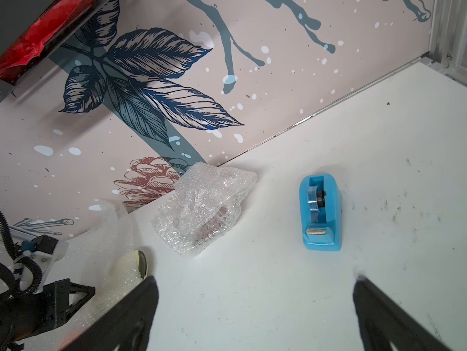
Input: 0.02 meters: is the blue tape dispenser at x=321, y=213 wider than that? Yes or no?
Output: yes
